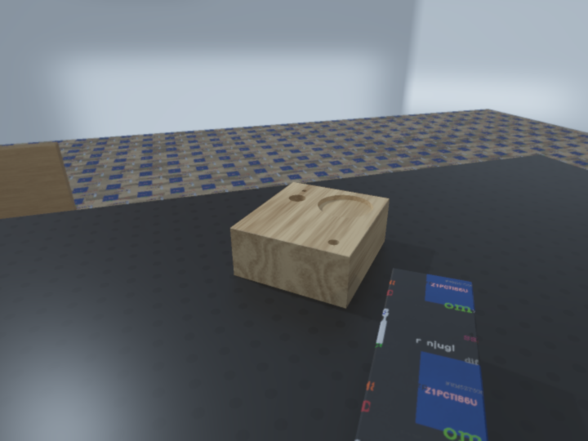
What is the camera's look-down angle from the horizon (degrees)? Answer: 26°
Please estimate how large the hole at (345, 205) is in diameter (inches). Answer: 2 inches
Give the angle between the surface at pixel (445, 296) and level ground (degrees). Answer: 0°
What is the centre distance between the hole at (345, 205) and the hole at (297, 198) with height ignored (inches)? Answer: 2 inches
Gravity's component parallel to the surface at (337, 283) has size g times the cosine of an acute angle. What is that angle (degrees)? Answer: 0°
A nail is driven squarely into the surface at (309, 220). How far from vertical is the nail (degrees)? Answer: 0°
